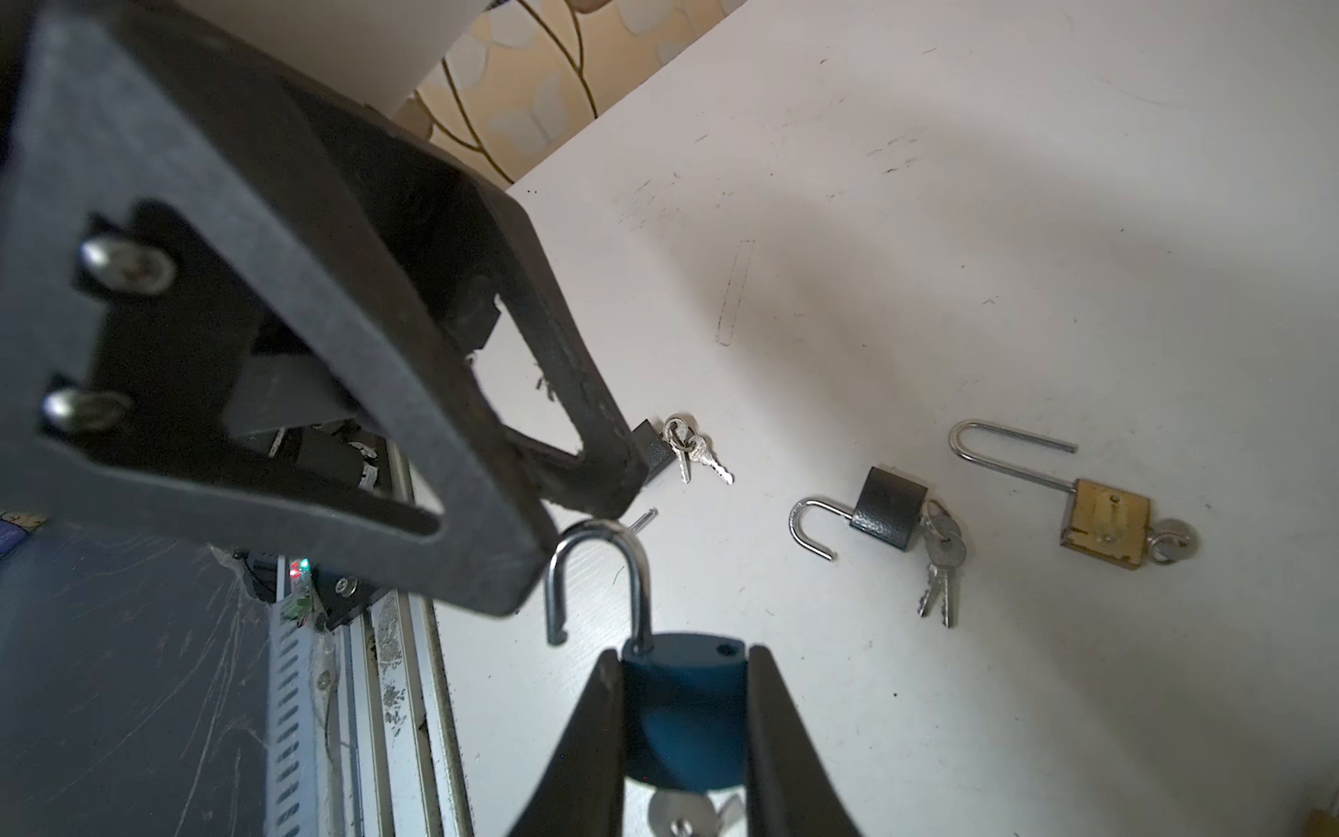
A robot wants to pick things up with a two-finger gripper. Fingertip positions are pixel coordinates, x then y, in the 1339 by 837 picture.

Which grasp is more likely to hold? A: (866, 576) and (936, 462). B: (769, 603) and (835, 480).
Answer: A

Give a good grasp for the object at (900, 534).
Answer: [[870, 566], [925, 470]]

